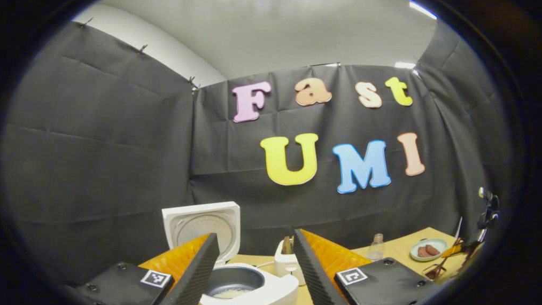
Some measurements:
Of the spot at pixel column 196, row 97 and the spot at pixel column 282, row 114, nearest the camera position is the spot at pixel column 282, row 114.
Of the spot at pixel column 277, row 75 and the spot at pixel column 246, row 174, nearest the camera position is the spot at pixel column 246, row 174.
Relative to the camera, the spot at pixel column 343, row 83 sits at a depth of 1.1 m.
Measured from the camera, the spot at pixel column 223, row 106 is 1.2 m away.
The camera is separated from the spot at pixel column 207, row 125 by 1.2 m.
